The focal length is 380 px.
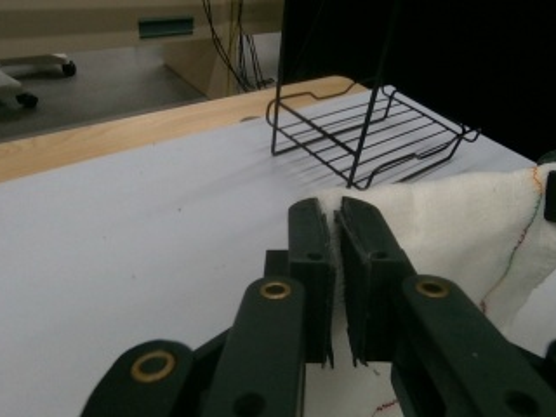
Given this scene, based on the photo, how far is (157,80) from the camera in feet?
6.197

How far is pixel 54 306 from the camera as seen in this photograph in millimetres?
243

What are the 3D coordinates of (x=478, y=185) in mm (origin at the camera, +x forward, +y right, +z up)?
(143, 78, 9)

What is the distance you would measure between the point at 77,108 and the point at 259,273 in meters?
1.622

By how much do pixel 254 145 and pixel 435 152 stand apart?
0.731 feet

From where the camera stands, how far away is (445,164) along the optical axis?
17.47 inches

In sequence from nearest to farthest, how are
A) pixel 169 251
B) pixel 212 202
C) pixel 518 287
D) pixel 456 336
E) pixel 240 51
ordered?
pixel 456 336
pixel 518 287
pixel 169 251
pixel 212 202
pixel 240 51

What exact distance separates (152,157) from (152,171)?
24 millimetres

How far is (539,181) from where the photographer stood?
0.149m

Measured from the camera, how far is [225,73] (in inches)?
65.26

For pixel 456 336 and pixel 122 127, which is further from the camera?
pixel 122 127

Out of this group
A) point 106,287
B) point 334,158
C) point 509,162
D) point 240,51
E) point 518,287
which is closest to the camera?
point 518,287

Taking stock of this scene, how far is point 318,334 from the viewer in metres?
0.080

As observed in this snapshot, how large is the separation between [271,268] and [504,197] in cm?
11.4

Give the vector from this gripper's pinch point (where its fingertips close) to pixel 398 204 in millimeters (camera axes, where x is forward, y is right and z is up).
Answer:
(7, 25, 9)

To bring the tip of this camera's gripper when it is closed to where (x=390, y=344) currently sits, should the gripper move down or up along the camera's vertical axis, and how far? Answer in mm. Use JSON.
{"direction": "down", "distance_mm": 22}

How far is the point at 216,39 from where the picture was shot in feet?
5.003

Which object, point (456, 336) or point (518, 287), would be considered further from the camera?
point (518, 287)

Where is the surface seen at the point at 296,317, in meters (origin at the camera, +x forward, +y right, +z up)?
(0.064, 0.003, -0.018)

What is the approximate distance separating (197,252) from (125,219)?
68mm

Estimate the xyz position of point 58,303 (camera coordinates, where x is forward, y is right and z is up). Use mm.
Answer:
(245, -141, -61)

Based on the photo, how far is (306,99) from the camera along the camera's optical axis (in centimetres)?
54.8

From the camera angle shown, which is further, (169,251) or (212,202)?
(212,202)

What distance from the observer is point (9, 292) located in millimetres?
247

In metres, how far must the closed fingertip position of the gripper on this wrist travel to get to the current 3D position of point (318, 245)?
0.031

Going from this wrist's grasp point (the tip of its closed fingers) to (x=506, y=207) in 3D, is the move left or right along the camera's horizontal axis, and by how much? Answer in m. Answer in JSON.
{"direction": "right", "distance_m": 0.080}

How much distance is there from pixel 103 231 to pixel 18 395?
0.123 m
